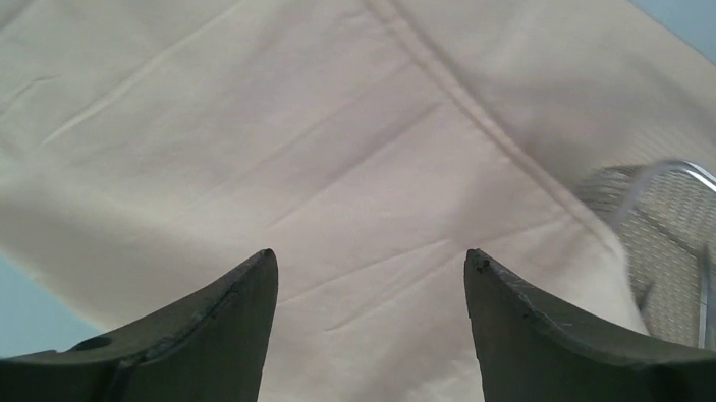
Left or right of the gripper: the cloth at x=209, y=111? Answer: left
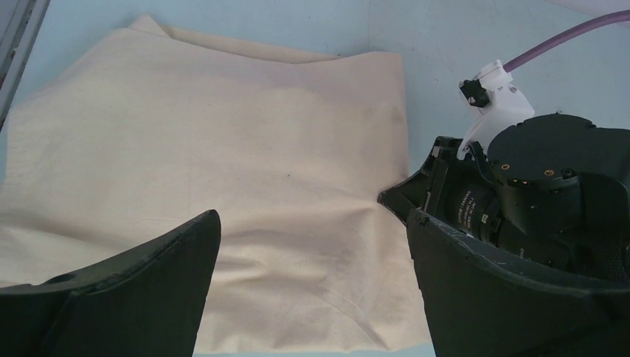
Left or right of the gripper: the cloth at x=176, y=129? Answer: left
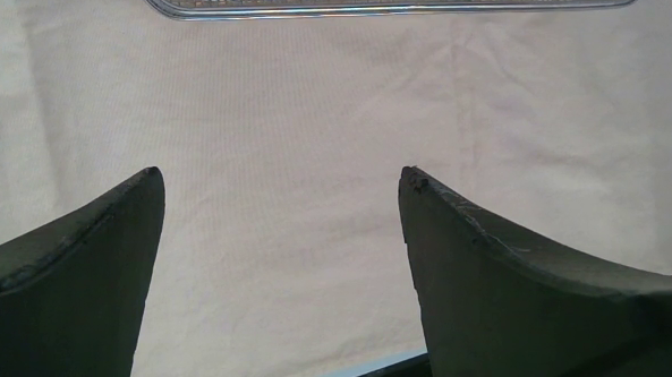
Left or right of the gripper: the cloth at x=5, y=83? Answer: left
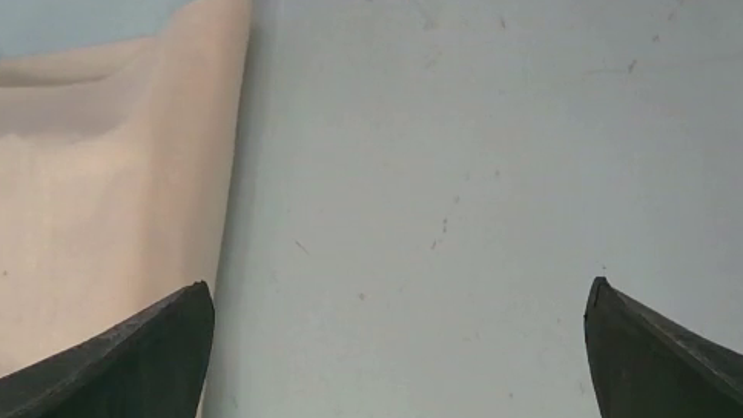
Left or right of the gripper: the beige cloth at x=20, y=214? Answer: left
